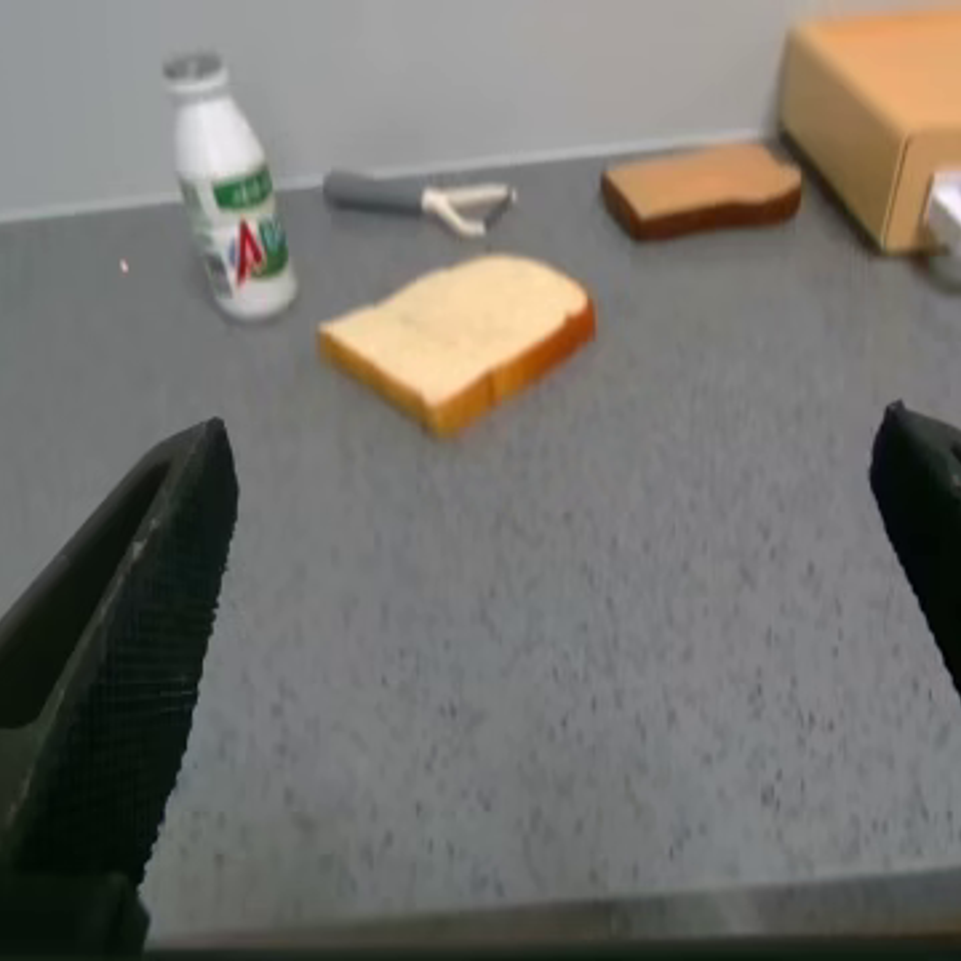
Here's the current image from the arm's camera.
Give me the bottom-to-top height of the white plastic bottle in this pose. Its top is 140 millimetres up.
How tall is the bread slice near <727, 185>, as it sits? I'd say 23 millimetres.
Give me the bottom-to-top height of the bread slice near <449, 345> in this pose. I'd say 21 millimetres.
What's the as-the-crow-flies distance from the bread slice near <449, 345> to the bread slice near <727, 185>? Looks like 237 millimetres.
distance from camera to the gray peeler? The camera is 602 millimetres from the gray peeler.
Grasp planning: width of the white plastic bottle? Around 47 millimetres across.
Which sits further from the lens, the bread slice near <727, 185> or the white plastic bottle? The bread slice.
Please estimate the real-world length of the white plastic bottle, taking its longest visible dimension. It measures roughly 144 millimetres.
